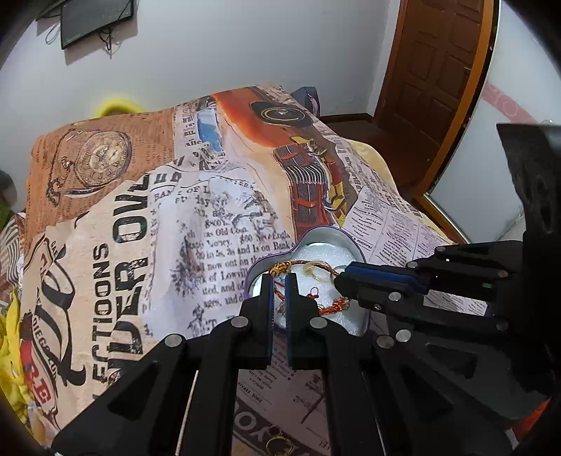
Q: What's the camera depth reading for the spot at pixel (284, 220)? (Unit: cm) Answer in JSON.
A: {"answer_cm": 22}
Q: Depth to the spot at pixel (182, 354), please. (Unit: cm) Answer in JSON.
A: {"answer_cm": 6}
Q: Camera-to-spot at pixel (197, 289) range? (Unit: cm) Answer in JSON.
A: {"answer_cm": 17}
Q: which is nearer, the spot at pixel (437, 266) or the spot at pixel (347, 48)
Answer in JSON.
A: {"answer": "spot at pixel (437, 266)"}
